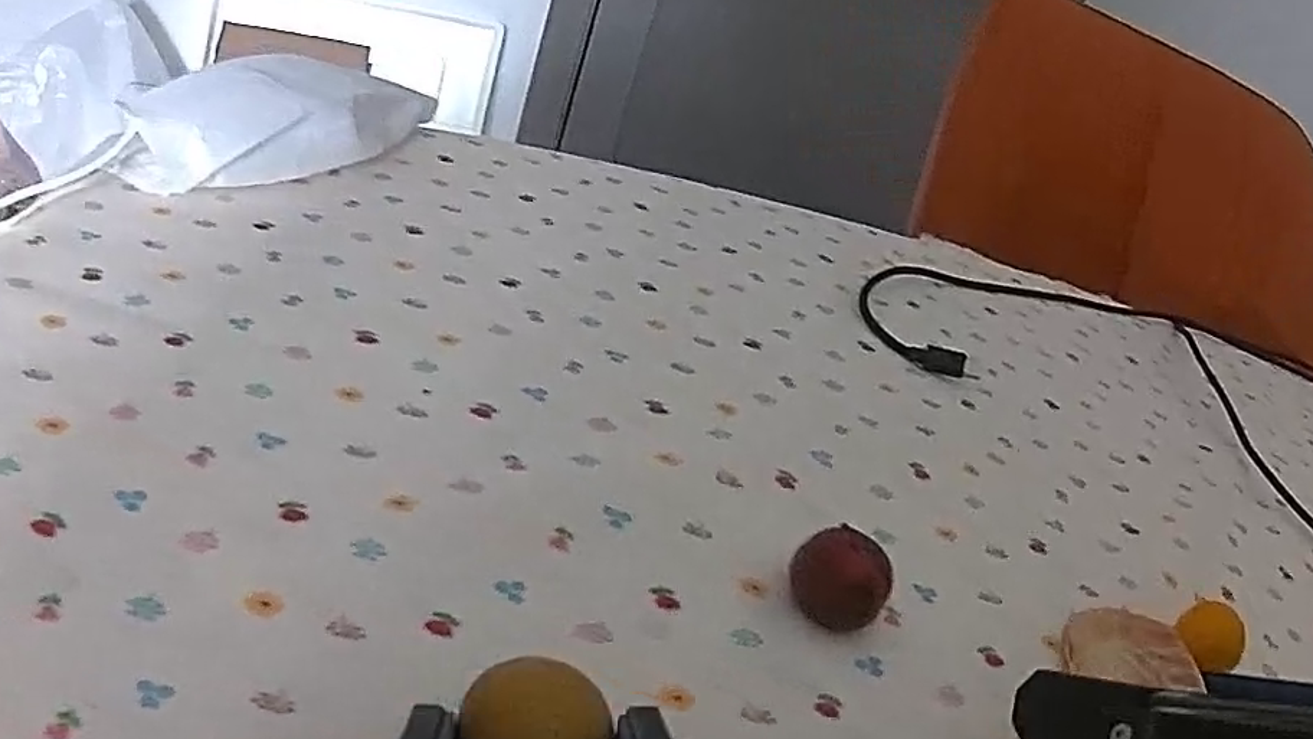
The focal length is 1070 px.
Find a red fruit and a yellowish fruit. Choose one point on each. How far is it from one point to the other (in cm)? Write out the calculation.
Red fruit: pixel (838, 572), depth ~ 25.0 cm
Yellowish fruit: pixel (534, 722), depth ~ 14.0 cm
Gap across the image ~ 7.2 cm
Depth gap = 25.0 - 14.0 = 11.0 cm
Total distance = sqrt(gap across the image**2 + depth gap**2) = sqrt(7.2**2 + 11.0**2) = 13.1 cm
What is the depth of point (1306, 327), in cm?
73.9
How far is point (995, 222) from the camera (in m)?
0.692
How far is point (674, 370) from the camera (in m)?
0.345
